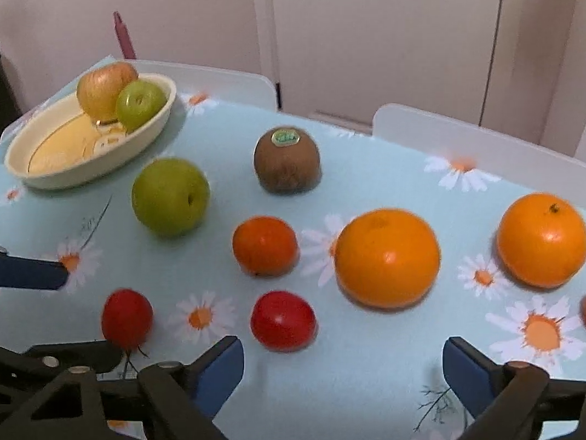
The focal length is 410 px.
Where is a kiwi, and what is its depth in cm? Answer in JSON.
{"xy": [287, 153], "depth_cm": 28.4}
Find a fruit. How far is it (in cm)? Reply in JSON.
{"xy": [543, 242], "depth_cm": 21.6}
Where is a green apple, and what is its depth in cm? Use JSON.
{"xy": [171, 192], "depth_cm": 24.5}
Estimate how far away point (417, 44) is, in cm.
110.4
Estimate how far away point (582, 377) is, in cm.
19.4
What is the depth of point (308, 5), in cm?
117.9
